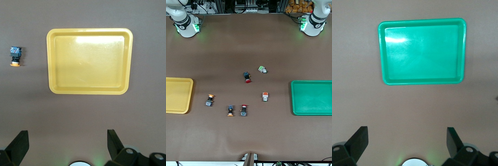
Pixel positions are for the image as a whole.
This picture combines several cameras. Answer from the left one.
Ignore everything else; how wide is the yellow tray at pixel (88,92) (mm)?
333 mm

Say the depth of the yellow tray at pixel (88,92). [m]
0.571 m

